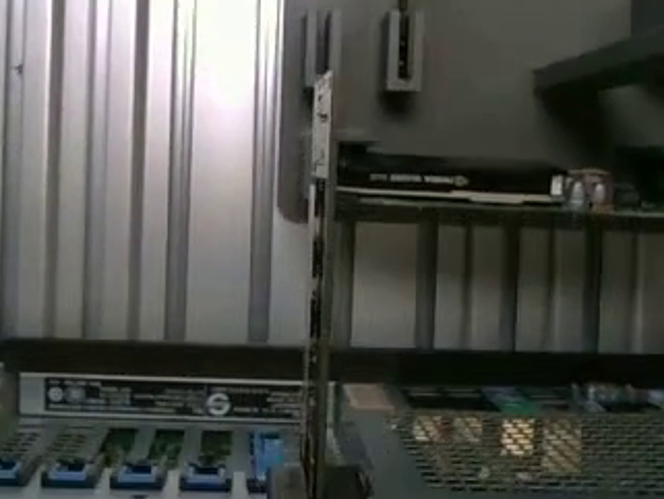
estimated depth of the spot at pixel (48, 127) ... 37.1 centimetres.
the spot at pixel (425, 52) camera depth ... 37.8 centimetres.
depth to the spot at pixel (69, 259) ... 37.7 centimetres.
lens-to-spot at pixel (85, 346) distance ... 36.6 centimetres.
